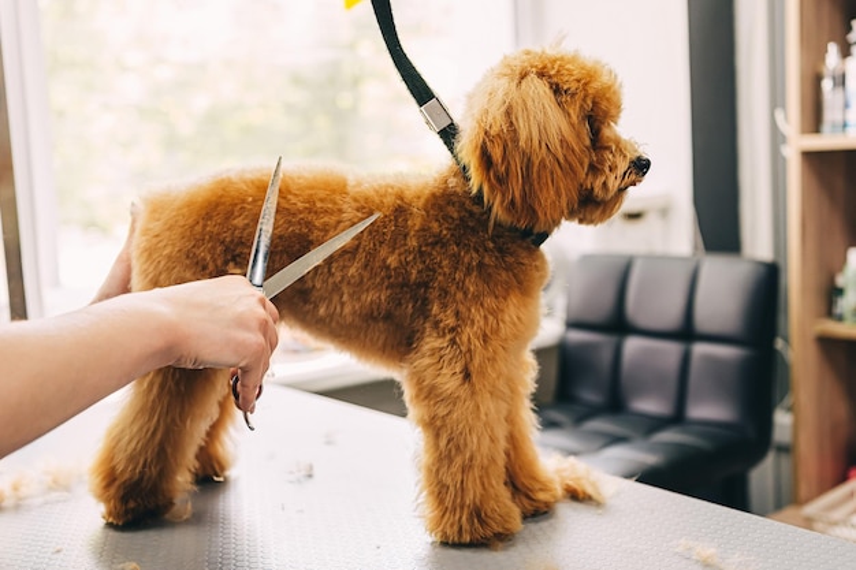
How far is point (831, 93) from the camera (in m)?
2.00
